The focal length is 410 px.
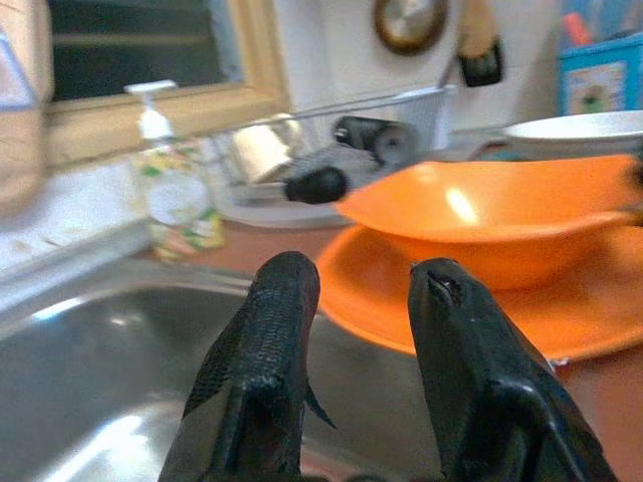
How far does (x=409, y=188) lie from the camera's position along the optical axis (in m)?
0.340

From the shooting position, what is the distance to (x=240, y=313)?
0.073 meters

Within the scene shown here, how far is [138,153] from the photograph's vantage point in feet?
1.338

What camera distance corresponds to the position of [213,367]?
0.207 feet

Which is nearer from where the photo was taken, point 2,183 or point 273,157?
point 2,183

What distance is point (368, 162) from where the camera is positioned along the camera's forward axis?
1.882ft

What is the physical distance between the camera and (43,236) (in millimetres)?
436

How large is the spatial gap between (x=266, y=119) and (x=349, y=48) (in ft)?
1.308

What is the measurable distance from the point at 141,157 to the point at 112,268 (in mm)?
125

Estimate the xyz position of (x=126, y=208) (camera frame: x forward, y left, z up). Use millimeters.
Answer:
(510, 248, 42)

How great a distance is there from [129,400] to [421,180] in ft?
1.147

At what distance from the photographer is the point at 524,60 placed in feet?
2.307

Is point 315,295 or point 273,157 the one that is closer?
point 315,295

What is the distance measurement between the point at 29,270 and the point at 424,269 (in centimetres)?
46.0

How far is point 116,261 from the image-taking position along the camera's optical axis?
1.483 ft

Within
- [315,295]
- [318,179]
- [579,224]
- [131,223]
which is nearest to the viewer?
[315,295]

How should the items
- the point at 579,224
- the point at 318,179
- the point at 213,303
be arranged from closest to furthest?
the point at 579,224 < the point at 213,303 < the point at 318,179

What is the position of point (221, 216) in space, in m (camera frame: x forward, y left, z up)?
(0.534, 0.134, 0.034)

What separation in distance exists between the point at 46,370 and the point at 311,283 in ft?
1.213

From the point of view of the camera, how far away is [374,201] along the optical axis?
1.022ft

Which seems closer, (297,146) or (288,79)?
(297,146)

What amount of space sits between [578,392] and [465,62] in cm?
68.3

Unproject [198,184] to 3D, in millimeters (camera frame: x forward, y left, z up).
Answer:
(433, 134, 62)
